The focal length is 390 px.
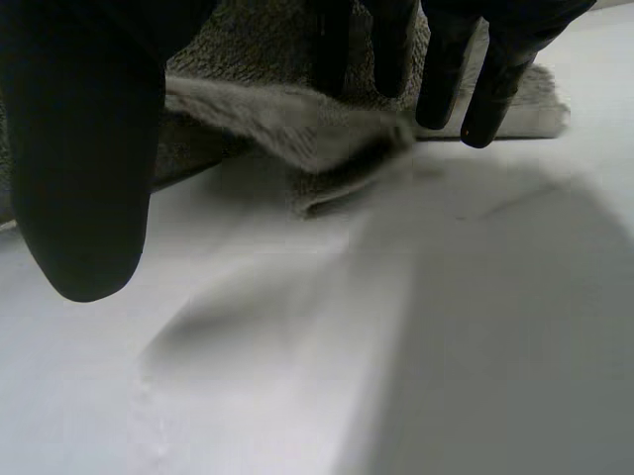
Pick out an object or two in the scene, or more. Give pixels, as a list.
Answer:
- tabletop [416, 346]

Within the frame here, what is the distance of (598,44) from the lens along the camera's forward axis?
0.31 meters

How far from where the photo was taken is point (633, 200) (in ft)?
0.46
